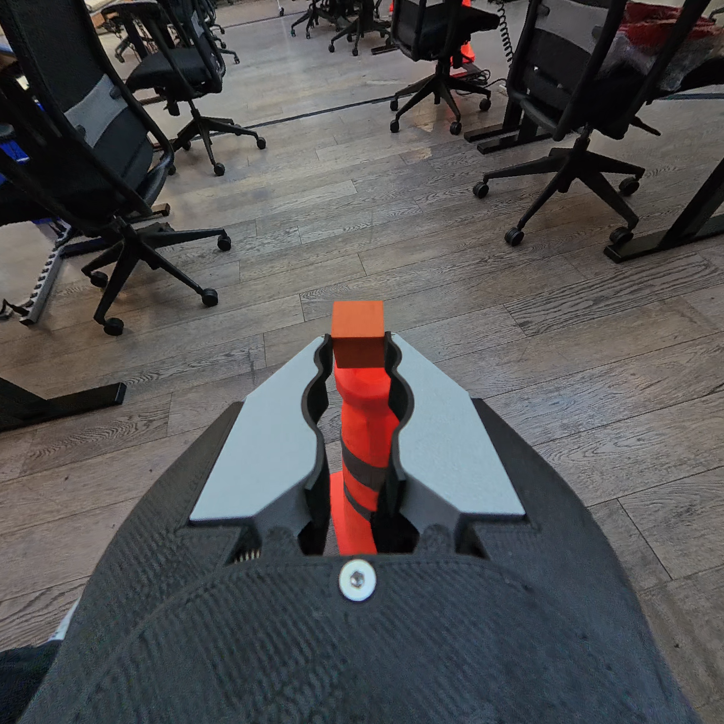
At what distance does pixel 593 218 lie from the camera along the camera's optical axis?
1327 millimetres

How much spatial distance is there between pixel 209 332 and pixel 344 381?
1.19 m

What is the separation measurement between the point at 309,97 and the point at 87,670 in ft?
11.56

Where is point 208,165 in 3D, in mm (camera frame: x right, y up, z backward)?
(-1037, 1323, -2112)

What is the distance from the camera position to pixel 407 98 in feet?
7.86

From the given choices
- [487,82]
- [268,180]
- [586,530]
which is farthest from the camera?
[487,82]

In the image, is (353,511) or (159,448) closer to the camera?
(353,511)

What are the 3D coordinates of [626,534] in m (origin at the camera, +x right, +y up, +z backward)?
(0.595, -0.389, -0.692)

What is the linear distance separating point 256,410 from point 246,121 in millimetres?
3248

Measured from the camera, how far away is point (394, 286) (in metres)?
1.24

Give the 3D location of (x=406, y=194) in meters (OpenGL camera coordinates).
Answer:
(0.231, 0.861, -1.610)

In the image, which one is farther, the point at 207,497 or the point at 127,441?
the point at 127,441

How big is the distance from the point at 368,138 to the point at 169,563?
8.253 feet

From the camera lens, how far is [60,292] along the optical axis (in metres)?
1.48

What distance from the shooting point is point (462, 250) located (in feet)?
4.30

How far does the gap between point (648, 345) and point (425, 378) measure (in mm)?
1212

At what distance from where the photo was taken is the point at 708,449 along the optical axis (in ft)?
2.53

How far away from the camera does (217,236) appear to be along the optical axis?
1.59 m

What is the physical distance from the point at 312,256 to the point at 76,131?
0.80 metres

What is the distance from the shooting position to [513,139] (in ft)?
5.76

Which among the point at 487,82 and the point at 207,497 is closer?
the point at 207,497

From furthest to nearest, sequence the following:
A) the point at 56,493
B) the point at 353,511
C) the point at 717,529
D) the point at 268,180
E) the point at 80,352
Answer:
1. the point at 268,180
2. the point at 80,352
3. the point at 56,493
4. the point at 717,529
5. the point at 353,511

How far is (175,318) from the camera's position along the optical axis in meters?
1.28
